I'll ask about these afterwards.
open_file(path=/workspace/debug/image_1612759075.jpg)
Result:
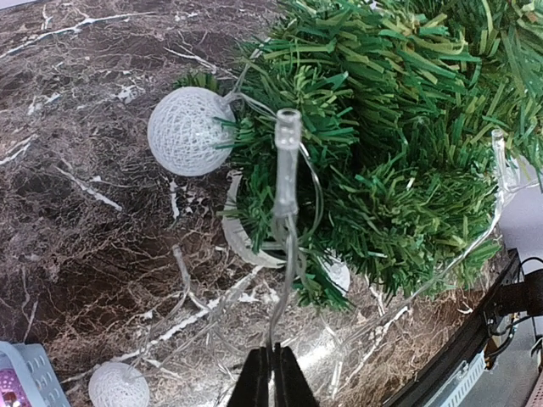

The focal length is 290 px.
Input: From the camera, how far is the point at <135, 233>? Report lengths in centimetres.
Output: 25.3 cm.
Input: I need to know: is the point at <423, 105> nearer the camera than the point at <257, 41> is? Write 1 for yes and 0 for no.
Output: 1
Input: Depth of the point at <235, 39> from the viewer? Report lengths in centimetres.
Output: 39.3 cm.
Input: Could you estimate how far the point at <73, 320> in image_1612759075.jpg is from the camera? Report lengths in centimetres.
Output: 20.4 cm.
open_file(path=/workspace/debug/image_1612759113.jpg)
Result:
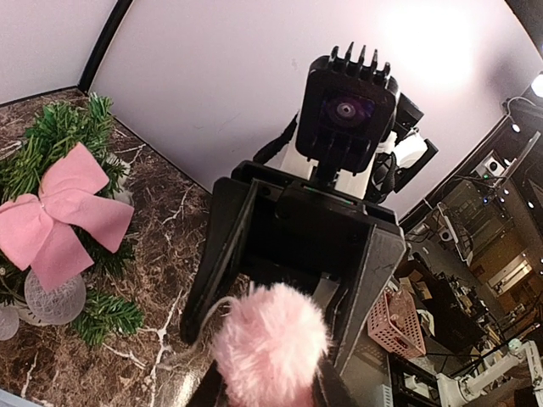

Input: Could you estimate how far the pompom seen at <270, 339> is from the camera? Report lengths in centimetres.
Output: 7.8 cm.
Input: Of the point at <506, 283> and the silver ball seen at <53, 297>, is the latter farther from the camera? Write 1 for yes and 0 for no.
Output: 0
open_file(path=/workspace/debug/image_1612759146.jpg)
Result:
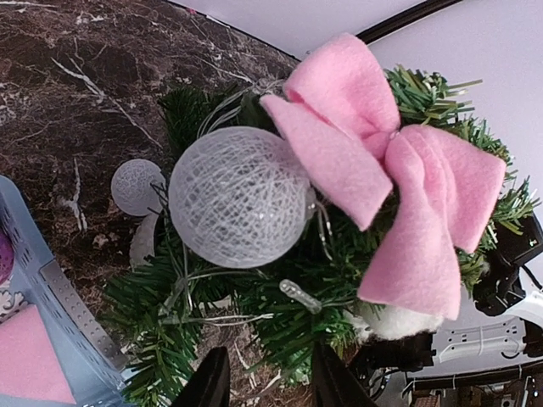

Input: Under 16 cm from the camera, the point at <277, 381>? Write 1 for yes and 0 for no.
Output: 0
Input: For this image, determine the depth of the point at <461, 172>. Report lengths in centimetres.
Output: 9.8 cm.
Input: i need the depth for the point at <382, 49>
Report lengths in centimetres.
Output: 68.4 cm.
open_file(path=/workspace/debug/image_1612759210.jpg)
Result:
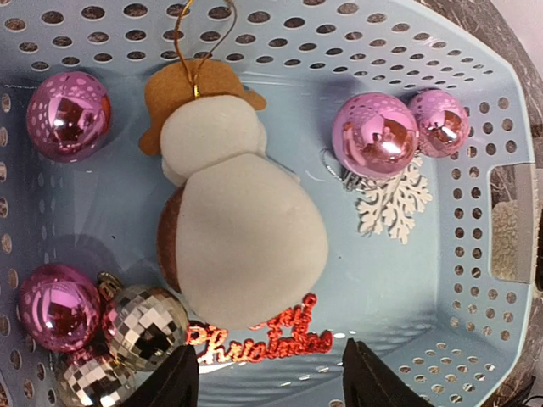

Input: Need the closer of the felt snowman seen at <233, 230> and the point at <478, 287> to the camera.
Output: The felt snowman seen at <233, 230>.
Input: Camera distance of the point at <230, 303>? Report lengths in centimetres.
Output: 12.5 cm.
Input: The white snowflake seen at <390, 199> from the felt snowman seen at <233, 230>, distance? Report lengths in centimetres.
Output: 11.3 cm.
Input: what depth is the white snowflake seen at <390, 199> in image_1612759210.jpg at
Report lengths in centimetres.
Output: 18.2 cm.
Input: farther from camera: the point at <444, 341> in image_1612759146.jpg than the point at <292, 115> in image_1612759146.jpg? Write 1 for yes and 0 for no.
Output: 1
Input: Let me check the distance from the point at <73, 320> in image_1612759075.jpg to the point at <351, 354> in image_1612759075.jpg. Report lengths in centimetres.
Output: 29.2 cm.
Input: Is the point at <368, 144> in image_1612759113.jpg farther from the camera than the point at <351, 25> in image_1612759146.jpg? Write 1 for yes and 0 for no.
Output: 0
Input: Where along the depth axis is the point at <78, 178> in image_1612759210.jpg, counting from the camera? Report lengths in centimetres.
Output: 11.5 cm.
